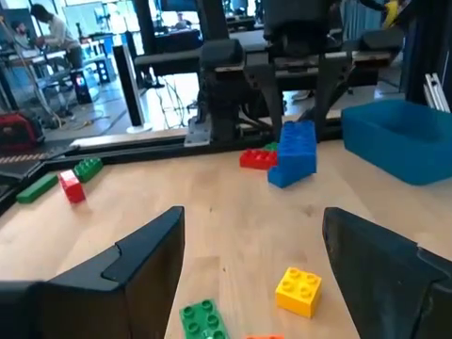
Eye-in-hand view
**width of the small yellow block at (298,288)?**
3.6 centimeters.

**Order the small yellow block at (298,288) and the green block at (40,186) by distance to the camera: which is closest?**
The small yellow block.

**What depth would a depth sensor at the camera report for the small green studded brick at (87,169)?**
55.4 centimeters.

